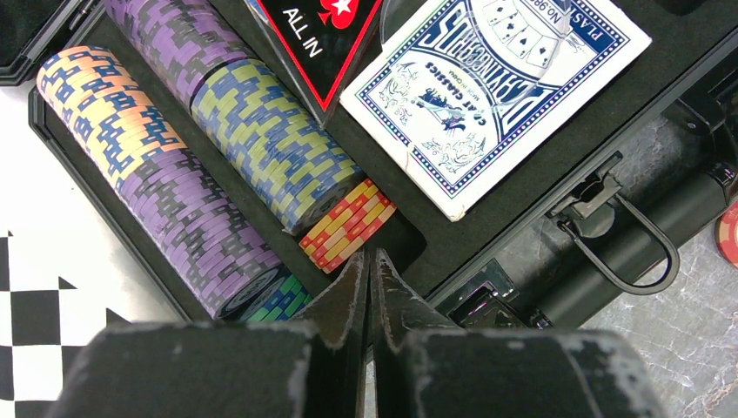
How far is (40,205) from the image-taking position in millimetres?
196

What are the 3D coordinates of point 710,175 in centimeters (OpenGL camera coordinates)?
(13.6, 1.4, -15.1)

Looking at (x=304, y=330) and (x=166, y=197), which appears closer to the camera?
(x=304, y=330)

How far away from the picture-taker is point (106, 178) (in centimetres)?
16.3

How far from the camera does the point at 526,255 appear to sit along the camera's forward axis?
0.186m

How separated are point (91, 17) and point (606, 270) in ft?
0.859

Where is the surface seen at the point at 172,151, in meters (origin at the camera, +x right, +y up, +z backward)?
(-0.087, 0.026, -0.162)

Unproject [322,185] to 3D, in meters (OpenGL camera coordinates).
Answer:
(-0.019, 0.009, -0.138)

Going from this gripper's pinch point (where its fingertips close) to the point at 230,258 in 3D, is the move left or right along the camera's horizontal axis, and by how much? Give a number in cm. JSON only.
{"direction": "left", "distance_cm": 5.6}

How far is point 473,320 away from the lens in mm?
151

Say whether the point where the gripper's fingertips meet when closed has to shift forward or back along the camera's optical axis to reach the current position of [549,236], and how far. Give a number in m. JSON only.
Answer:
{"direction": "forward", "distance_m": 0.036}

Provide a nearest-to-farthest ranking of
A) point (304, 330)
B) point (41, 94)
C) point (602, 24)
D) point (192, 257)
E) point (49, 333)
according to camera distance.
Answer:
1. point (304, 330)
2. point (602, 24)
3. point (192, 257)
4. point (41, 94)
5. point (49, 333)

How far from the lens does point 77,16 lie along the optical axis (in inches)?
7.09

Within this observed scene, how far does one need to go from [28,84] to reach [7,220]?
0.072 metres

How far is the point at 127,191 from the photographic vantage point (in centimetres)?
15.6

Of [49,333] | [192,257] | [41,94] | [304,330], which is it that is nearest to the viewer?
[304,330]

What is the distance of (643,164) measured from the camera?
6.93 inches

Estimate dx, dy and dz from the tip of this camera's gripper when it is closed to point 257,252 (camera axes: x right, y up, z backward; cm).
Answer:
(-4.7, 0.1, -0.6)

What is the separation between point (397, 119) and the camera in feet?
0.463

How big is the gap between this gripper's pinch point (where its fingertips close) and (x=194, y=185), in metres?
0.080

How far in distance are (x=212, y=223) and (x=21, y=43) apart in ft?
0.466

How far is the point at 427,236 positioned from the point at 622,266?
8.7 centimetres

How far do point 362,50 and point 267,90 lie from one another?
40 millimetres

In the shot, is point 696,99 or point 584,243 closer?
point 696,99

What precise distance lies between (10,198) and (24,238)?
0.023 m

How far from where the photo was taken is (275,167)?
0.140 meters

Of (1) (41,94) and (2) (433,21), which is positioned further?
(1) (41,94)
